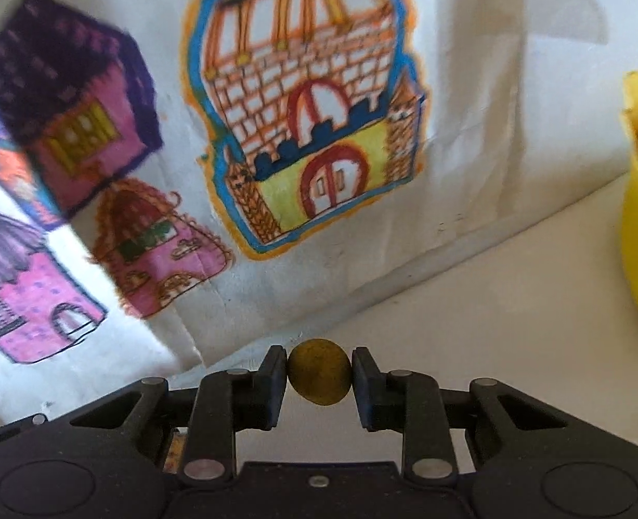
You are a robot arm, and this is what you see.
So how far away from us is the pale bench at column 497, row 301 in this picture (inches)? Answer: Approximately 8.0 in.
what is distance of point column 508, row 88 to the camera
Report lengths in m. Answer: Approximately 0.140 m.
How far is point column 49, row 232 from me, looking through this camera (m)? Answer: Approximately 0.105 m.
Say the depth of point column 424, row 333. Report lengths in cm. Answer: Approximately 20.1 cm.
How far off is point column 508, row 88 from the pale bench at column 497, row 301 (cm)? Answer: Approximately 11.6 cm.
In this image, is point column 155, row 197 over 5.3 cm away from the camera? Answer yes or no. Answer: Yes.
